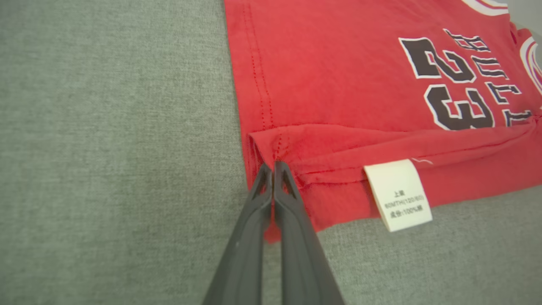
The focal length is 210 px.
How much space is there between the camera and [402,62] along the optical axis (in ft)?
0.51

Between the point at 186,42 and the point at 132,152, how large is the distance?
0.07 m

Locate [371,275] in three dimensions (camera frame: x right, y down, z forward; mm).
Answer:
(52, 66, 103)

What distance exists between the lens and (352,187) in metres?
0.11

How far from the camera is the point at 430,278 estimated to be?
0.11 m

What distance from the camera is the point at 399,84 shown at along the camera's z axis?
0.15 m

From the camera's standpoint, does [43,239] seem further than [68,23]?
No

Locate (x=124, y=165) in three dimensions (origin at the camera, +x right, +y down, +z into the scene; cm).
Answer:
(-6.3, 0.9, 8.9)

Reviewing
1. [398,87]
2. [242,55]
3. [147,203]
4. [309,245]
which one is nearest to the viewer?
[309,245]

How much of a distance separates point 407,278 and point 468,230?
5.9 cm

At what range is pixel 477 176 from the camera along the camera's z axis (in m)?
0.14

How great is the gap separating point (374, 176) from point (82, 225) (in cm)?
13.3

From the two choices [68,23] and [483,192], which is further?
[483,192]

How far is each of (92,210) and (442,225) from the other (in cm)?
18.4

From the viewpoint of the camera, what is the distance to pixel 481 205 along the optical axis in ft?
0.45

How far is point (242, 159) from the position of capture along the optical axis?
3.99 inches

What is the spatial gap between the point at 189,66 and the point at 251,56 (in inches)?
1.40

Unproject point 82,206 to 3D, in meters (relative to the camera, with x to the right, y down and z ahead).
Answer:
(-0.076, 0.024, 0.081)

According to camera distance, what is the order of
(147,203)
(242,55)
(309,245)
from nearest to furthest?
1. (309,245)
2. (147,203)
3. (242,55)

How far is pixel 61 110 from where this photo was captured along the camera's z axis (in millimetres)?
89

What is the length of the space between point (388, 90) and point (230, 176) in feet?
0.40

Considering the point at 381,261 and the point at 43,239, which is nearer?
the point at 43,239

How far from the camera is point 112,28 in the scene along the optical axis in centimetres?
10.7
